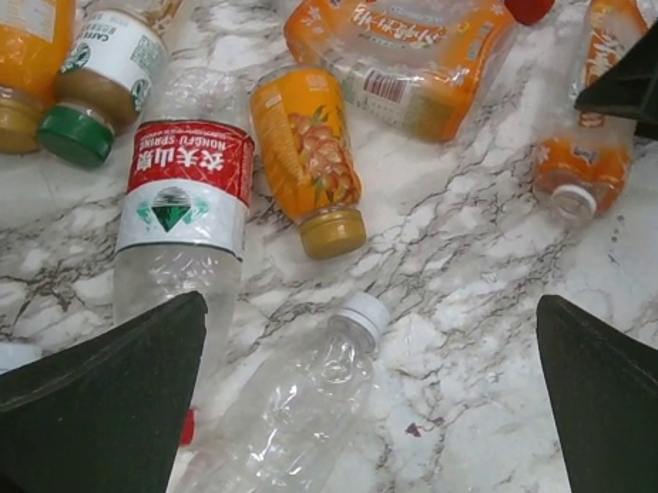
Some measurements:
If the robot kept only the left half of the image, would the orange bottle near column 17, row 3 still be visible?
yes

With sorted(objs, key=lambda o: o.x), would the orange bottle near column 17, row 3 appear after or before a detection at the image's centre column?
before

